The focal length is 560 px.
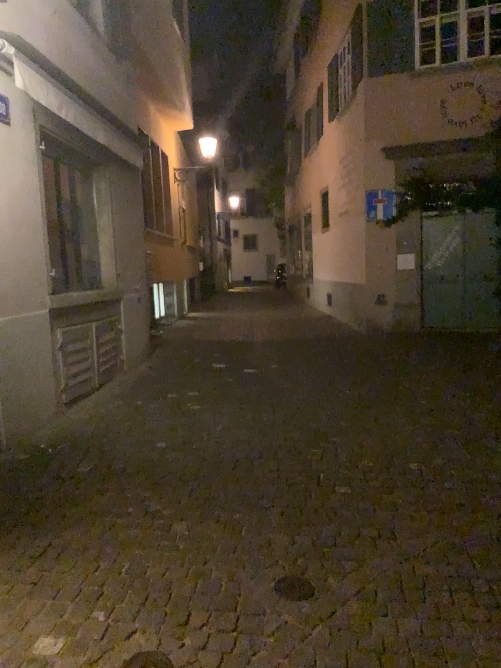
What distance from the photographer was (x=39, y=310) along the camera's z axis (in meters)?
4.68

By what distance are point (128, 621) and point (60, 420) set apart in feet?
9.72

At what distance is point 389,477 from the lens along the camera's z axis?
12.4ft

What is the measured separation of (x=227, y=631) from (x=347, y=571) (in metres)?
0.71

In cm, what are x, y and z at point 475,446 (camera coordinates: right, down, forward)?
(174, 92, 431)

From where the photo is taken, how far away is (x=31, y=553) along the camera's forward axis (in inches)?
109

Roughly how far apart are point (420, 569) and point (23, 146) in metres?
4.26

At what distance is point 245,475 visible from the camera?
3.80 m

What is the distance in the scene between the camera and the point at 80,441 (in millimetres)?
4410

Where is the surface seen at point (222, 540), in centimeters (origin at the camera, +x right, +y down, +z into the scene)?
(-14, 112, 292)

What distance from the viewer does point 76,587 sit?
2.48m

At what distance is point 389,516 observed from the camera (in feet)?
10.6

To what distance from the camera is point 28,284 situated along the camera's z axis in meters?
4.62

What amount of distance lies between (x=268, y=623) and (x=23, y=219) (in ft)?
12.0

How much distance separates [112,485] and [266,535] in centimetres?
115

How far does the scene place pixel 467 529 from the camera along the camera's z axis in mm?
3078

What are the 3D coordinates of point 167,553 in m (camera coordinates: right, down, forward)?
(-0.41, 1.13, 2.79)
